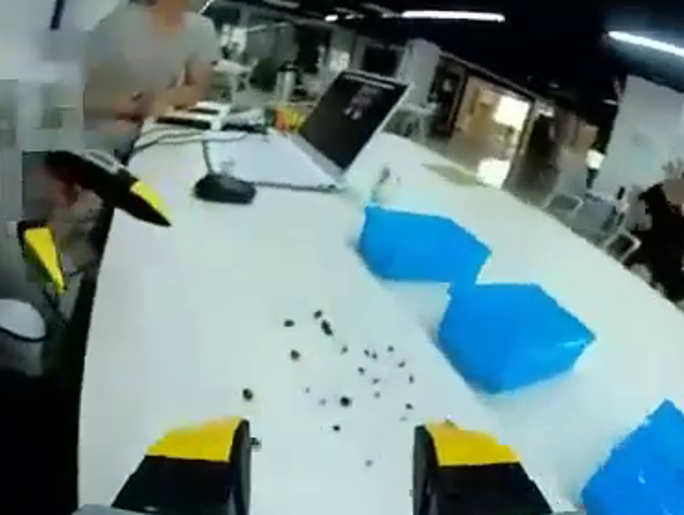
The actual distance between the point at (638, 329) and the point at (43, 333) is close to 93.2 centimetres.
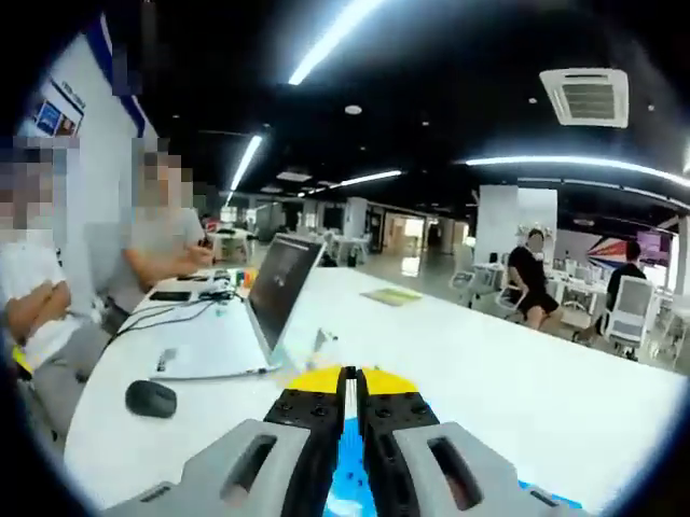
The actual distance between the point at (349, 114) and the point at (165, 310) is close to 306.2 centimetres.
